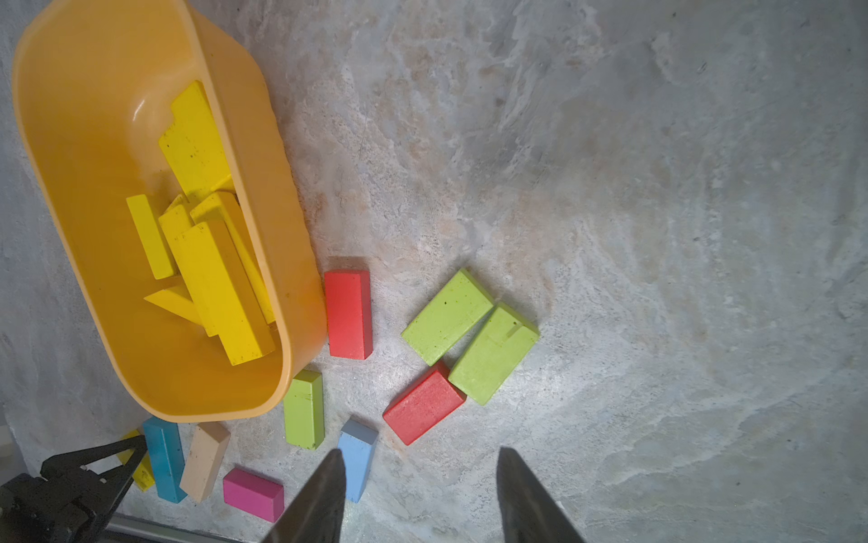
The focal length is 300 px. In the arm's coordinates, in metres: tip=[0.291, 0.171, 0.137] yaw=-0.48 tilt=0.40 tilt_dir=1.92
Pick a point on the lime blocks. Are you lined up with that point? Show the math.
Lime blocks: pixel (446, 315)
Spot straight below the gripper: (475, 334)
Offset right in the picture ≈ -0.019 m
Offset up in the picture ≈ 0.010 m
Picture right, in the arm's axes = (cos(yaw), sin(yaw)) = (cos(-0.48), sin(-0.48)) = (0.887, -0.462)
Picture up, in the arm's axes = (-sin(yaw), cos(yaw)) = (0.462, 0.887)
Move = offset right × picture right + offset up × picture up = -0.019 × (0.887, -0.462) + 0.010 × (0.462, 0.887) = (-0.012, 0.018) m
Goal = tip + move = (0.291, 0.171) + (-0.012, 0.018) = (0.279, 0.189) m
Distance to move = √((-0.012)² + 0.018²) = 0.022 m
Lined up (within 0.02 m)? 0.022 ≥ 0.02, so no
